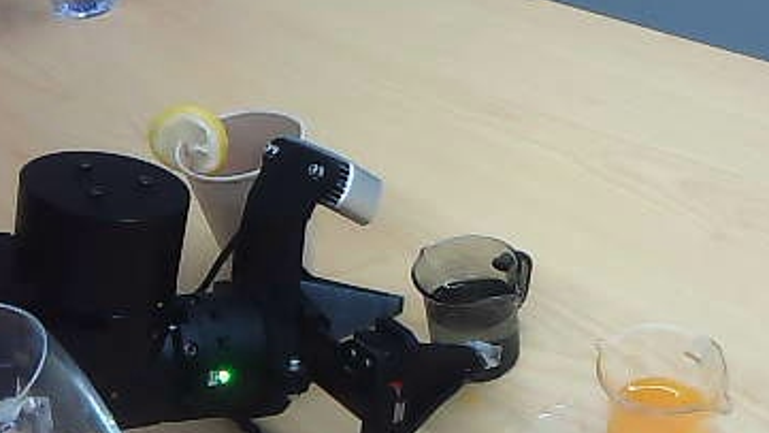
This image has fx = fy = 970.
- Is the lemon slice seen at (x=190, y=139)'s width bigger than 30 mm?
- Yes
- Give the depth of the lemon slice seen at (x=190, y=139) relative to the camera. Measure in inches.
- 22.6 in
